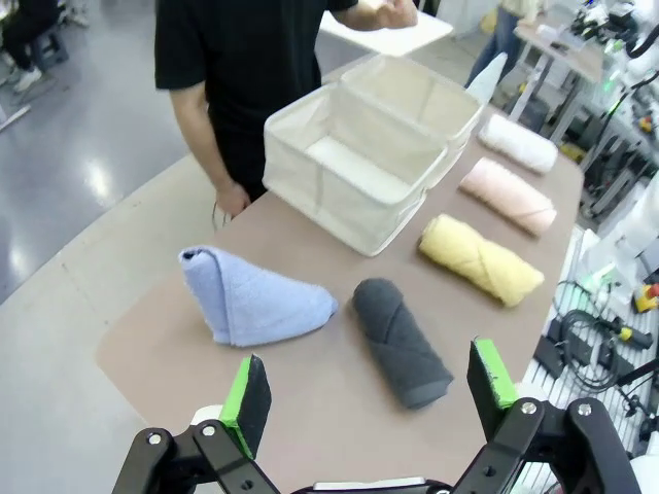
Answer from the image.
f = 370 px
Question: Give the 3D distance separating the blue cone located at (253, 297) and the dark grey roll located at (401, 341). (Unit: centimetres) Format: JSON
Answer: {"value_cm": 21.6}

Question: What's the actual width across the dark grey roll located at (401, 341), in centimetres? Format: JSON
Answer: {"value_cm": 8.2}

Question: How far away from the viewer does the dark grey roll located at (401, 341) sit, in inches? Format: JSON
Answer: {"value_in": 20.3}

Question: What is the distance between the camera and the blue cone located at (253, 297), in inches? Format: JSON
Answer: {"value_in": 18.3}

